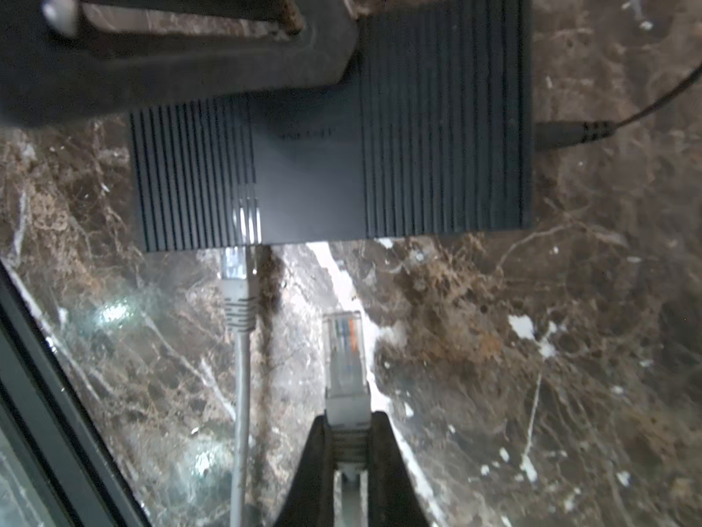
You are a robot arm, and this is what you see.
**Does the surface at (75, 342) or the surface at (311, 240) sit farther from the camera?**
surface at (75, 342)

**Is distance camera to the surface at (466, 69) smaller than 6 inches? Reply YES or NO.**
YES

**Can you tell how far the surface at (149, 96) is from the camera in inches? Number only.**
2.5

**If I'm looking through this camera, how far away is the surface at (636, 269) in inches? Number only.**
4.2

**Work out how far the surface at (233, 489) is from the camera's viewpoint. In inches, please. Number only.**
5.7

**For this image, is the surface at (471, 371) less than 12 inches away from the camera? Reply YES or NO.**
YES

